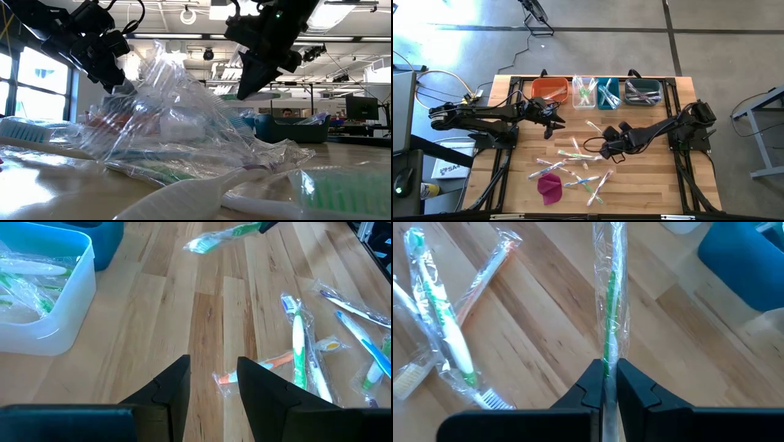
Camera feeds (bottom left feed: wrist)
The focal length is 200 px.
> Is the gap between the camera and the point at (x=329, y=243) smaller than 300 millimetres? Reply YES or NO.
NO
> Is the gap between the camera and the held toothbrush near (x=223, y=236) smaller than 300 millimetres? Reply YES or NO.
YES
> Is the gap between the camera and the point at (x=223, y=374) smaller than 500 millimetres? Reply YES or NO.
YES
